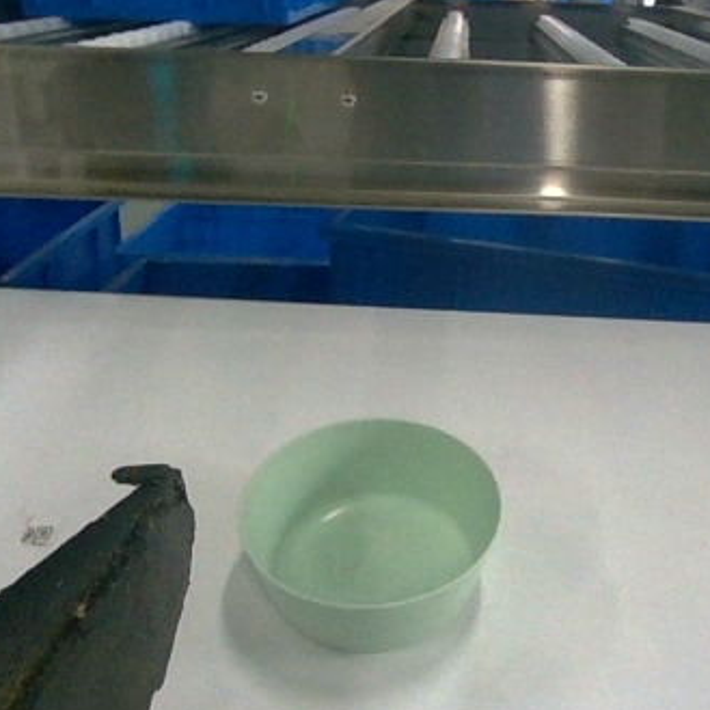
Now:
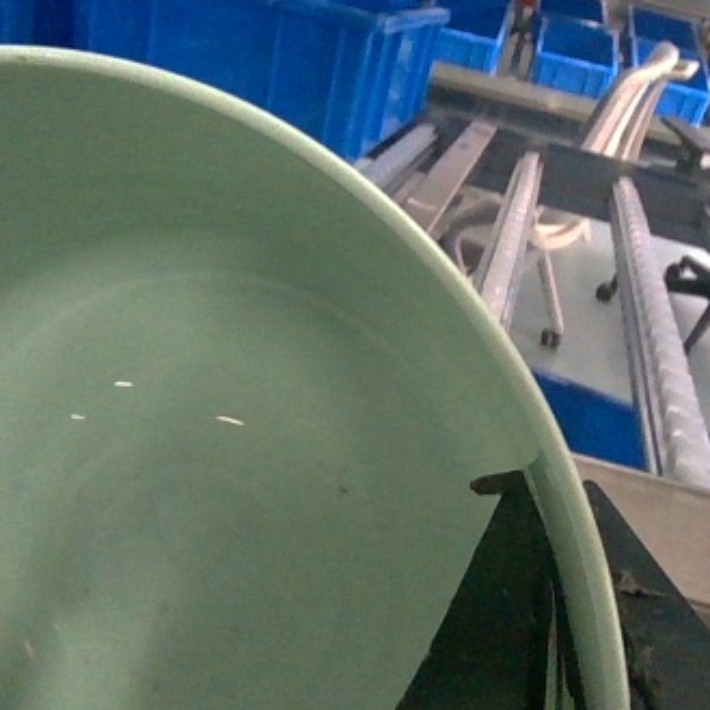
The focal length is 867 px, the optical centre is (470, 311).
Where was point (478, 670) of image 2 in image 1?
on the gripper
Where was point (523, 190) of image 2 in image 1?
[453, 29]
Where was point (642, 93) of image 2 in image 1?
out of view
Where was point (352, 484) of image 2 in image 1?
out of view
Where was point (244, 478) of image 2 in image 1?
out of view
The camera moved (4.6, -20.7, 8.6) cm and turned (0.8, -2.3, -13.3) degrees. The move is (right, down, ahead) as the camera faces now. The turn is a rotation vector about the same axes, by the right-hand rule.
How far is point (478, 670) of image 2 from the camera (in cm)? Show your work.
Same point in image 1: it moves with the camera, so can't triangulate
Estimated depth ≈ 6.8 cm
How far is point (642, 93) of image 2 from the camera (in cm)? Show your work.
Same point in image 1: out of view, so can't triangulate
Estimated depth ≈ 151.4 cm
